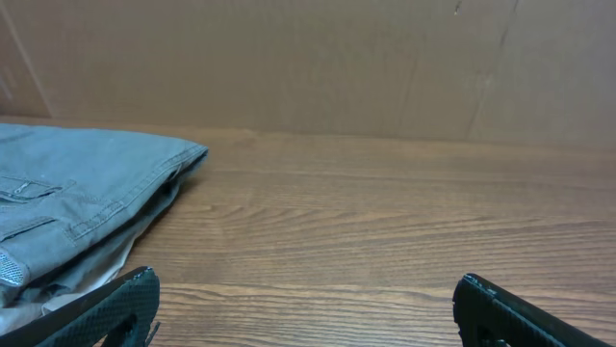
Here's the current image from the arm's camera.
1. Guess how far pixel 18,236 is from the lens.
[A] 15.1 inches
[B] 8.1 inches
[B] 8.1 inches
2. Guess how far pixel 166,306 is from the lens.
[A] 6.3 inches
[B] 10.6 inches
[B] 10.6 inches
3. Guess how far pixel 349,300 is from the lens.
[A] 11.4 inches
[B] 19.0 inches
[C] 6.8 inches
[A] 11.4 inches
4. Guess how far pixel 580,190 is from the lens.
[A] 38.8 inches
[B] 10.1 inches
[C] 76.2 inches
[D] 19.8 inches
[D] 19.8 inches
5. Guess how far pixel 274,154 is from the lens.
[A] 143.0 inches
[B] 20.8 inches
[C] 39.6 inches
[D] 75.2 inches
[B] 20.8 inches
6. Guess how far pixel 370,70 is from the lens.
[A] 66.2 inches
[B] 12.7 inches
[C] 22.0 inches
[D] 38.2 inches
[C] 22.0 inches
